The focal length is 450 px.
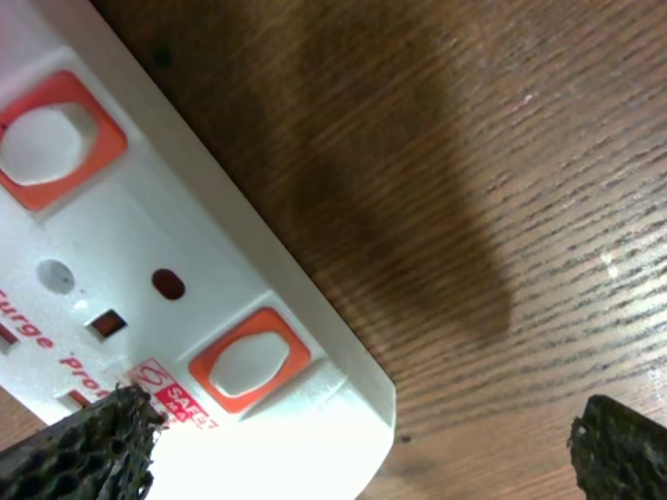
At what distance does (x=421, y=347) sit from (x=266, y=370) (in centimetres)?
4.2

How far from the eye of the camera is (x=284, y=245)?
0.351 ft

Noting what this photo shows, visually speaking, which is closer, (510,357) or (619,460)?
(619,460)

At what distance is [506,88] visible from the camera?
0.286 feet

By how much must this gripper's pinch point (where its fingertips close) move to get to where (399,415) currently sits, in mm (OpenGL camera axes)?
(12, -13, -32)

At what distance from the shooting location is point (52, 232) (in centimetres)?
8.6

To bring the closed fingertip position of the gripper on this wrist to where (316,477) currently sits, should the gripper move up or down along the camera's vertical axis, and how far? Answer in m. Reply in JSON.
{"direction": "down", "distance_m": 0.018}

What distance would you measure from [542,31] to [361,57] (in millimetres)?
35

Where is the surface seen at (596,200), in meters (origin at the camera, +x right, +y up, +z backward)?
(0.058, 0.011, -0.094)

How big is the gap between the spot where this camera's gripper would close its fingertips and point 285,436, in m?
0.020

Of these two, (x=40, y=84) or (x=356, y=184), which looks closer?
(x=40, y=84)

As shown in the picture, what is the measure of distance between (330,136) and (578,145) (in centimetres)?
5.2

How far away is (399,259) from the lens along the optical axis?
10.6 centimetres

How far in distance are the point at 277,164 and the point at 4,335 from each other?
2.62 inches

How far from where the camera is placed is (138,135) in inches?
3.22

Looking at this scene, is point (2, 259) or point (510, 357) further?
point (510, 357)

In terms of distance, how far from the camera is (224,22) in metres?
0.089

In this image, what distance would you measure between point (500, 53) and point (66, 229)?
0.288 ft

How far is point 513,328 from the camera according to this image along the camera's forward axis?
0.361 feet

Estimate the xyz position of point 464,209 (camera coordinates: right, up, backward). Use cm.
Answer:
(2.9, 0.9, -9.9)

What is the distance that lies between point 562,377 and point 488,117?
0.236ft

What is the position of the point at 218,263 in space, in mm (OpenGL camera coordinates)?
(-22, -3, -88)

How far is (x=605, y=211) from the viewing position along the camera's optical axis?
0.095 m

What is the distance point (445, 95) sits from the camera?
0.089m

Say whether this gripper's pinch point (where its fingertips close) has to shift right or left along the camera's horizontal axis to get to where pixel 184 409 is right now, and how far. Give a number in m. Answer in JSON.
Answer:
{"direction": "left", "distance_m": 0.039}
